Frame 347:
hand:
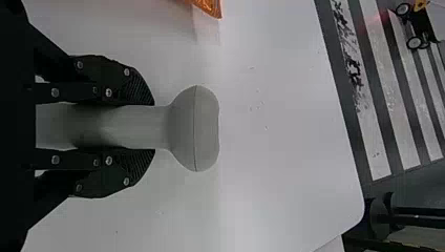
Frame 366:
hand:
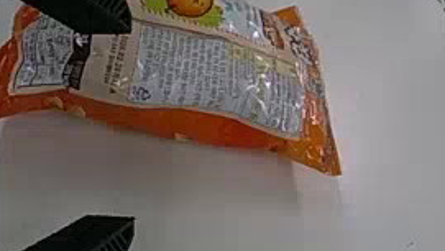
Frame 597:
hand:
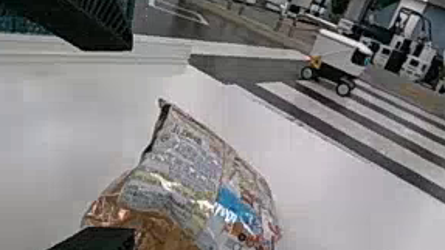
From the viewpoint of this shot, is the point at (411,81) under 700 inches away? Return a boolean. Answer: True
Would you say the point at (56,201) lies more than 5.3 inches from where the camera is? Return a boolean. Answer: True
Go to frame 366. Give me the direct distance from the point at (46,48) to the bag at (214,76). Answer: ~3.6 inches
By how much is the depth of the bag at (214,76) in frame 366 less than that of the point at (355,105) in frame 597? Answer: 157.8 inches
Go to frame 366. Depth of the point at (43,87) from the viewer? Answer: ~7.9 inches
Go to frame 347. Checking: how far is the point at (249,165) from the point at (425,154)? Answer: ~143.4 inches
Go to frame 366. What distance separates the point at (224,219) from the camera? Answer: ~9.5 inches
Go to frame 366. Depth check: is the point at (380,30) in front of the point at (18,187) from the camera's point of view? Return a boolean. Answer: False
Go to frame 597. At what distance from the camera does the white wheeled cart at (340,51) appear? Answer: ~170.7 inches
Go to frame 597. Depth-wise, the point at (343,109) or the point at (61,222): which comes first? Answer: The point at (61,222)
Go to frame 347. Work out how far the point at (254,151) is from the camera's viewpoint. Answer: ~11.7 inches
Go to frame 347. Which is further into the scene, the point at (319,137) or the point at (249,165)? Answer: The point at (319,137)
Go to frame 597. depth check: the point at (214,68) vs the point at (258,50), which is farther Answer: The point at (258,50)
